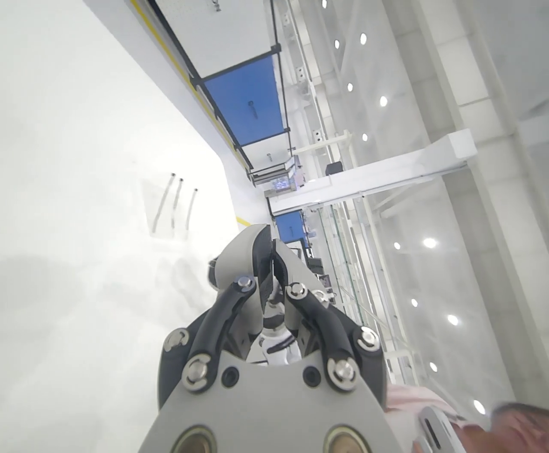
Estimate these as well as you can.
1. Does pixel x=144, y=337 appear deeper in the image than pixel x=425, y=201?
Nope
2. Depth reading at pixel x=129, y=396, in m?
The camera is 0.21 meters from pixel x=129, y=396.
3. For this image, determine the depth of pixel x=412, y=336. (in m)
It's about 3.75 meters away.
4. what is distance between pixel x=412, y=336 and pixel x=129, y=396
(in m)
They're about 5.06 meters apart.
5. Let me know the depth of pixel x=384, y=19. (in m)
I'd estimate 3.03 meters.
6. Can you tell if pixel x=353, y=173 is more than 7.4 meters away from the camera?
Nope
